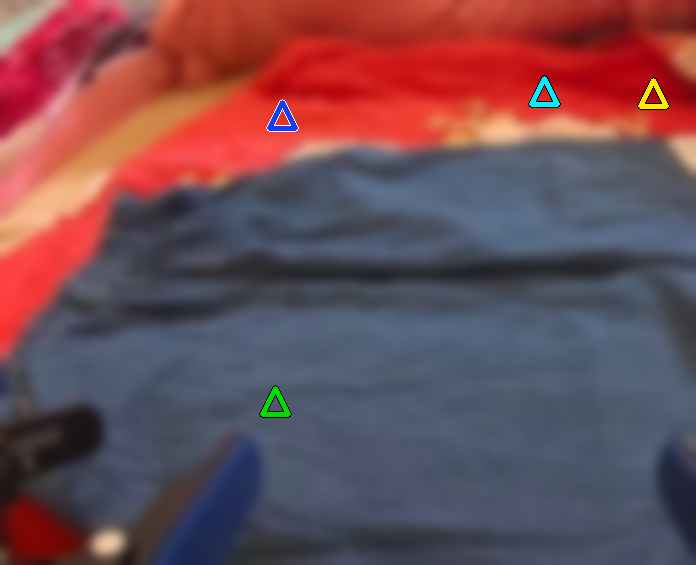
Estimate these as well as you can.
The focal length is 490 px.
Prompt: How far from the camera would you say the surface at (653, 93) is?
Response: about 43.9 centimetres

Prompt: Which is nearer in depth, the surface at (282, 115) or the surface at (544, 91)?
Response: the surface at (544, 91)

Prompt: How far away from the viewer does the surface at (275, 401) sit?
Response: about 19.4 centimetres

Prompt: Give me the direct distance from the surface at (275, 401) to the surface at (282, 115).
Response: about 44.6 centimetres

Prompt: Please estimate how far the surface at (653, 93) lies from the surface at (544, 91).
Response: about 12.6 centimetres

